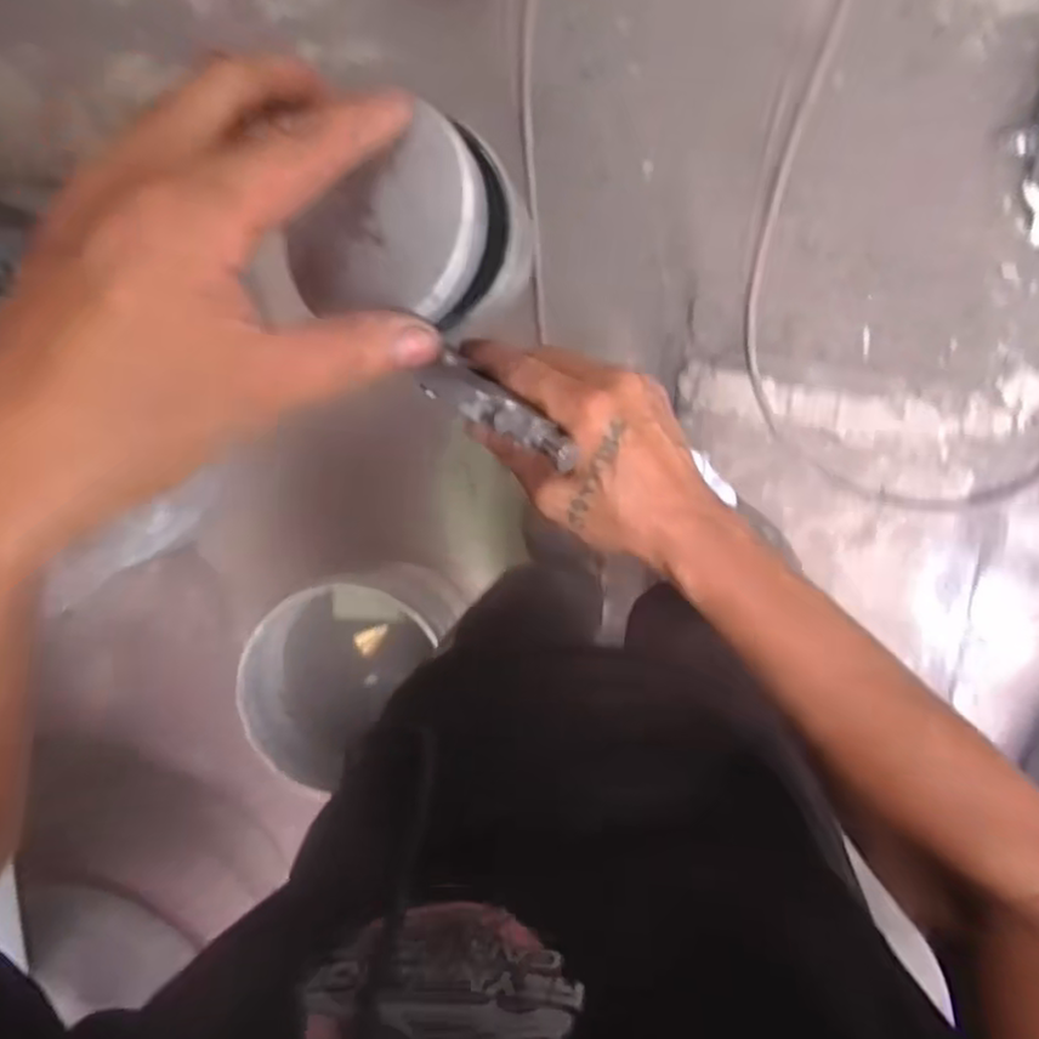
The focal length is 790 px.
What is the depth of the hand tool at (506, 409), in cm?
38.3
